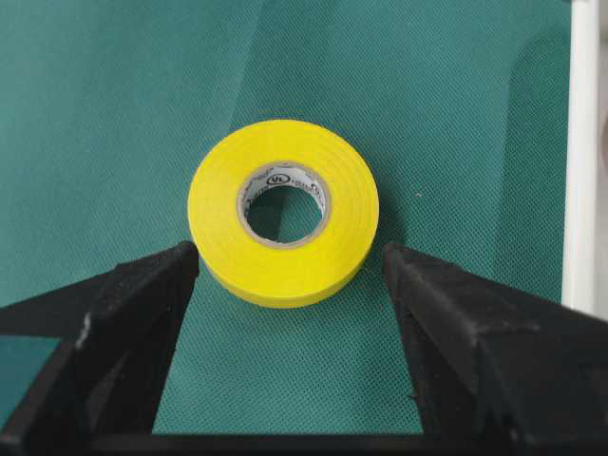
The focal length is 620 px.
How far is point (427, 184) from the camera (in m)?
0.265
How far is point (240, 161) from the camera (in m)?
0.246
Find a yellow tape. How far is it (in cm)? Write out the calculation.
Pixel: (269, 154)
Edge pixels: (188, 213), (377, 213)
Apparent span = 377 - 188 = 189 px
Physical span: about 7.3 cm
Distance from the camera = focal length * physical span / apparent span = 620 * 7.3 / 189 = 23.9 cm
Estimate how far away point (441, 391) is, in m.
0.121
